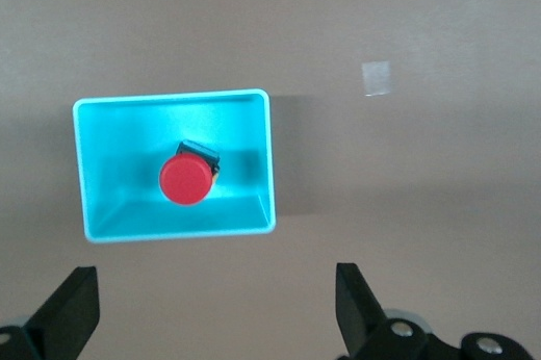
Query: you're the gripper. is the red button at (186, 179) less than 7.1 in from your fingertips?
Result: yes
